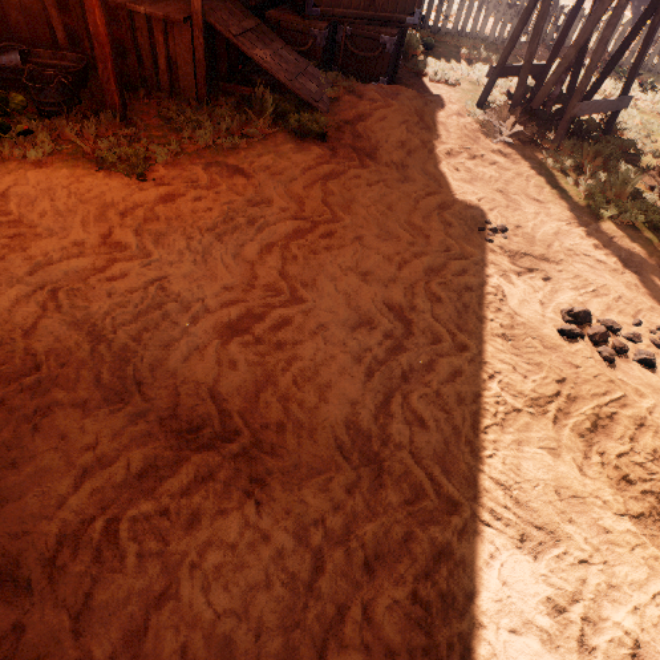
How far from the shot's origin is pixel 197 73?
586 cm

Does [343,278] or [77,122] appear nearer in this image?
[343,278]

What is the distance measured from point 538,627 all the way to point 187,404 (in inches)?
91.2

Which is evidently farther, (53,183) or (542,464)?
(53,183)

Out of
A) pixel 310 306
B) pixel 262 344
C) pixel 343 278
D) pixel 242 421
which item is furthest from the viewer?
pixel 343 278

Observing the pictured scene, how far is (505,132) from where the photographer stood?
271 inches

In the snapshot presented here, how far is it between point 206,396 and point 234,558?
105cm

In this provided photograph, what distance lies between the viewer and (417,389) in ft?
10.2

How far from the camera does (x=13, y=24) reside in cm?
602

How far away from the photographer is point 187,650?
179cm

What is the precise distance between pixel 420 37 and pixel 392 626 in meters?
12.9

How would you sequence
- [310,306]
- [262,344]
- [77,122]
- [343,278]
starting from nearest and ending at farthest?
[262,344] < [310,306] < [343,278] < [77,122]

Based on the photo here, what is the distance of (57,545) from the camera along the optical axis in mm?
2022

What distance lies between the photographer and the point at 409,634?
77.6 inches

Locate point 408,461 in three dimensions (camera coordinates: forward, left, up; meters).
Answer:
(2.64, -0.49, -0.84)

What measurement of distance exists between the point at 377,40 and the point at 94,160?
17.0 ft

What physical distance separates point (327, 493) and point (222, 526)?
62 cm

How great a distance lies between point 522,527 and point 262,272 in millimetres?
2741

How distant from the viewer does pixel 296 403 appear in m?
2.84

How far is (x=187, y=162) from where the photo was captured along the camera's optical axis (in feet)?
16.4

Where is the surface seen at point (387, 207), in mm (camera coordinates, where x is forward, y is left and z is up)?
(4970, -645, 1369)

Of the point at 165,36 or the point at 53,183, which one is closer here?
the point at 53,183

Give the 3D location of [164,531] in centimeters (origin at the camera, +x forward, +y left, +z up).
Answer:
(214, 87, -107)
